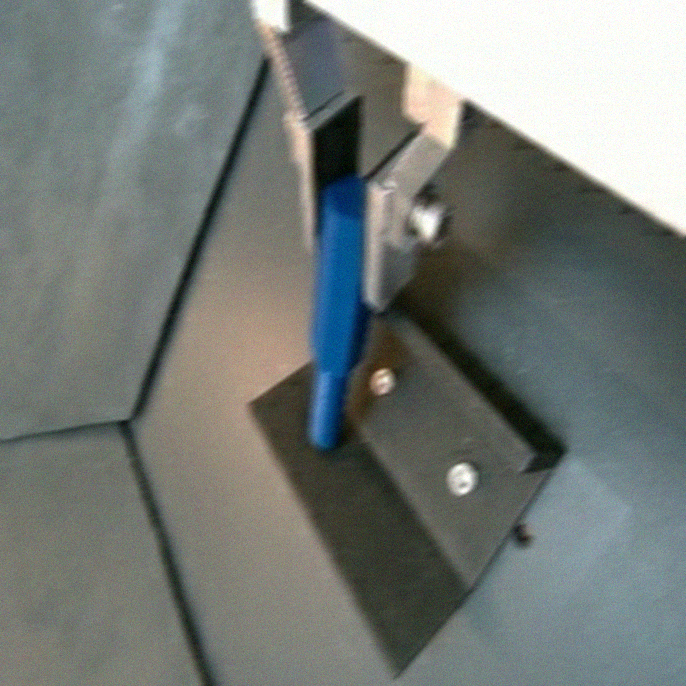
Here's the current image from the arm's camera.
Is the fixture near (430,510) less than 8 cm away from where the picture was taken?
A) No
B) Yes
A)
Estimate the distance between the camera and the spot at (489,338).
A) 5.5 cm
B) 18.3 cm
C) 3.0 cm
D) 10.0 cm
B)
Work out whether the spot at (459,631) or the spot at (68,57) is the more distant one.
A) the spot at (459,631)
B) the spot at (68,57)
B)
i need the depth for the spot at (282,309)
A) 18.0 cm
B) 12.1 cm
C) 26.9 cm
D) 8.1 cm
C)
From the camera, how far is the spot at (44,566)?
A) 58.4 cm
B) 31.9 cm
B)
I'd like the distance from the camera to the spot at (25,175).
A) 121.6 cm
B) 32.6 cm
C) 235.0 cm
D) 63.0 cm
B)
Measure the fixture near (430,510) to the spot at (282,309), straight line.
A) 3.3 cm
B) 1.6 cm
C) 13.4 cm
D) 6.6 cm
C)
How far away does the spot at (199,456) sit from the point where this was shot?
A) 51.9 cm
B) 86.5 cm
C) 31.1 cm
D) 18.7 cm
C)
